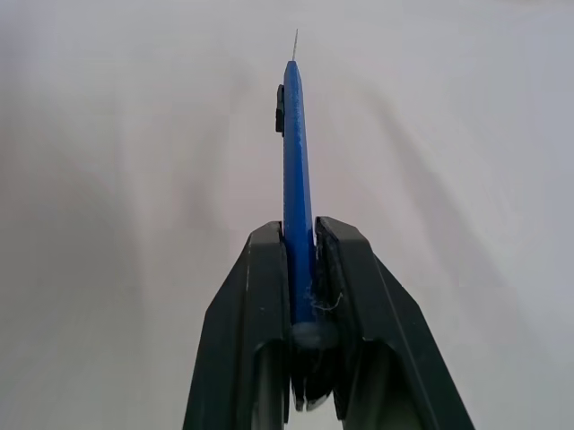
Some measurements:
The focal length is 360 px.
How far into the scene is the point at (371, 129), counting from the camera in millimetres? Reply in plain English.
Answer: 217 mm.
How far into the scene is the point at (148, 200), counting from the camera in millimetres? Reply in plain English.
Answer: 181 mm.
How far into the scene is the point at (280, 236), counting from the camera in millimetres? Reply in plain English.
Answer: 82 mm.
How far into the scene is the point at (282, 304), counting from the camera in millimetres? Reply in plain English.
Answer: 63 mm.
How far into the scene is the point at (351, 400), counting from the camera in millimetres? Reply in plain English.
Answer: 63 mm.
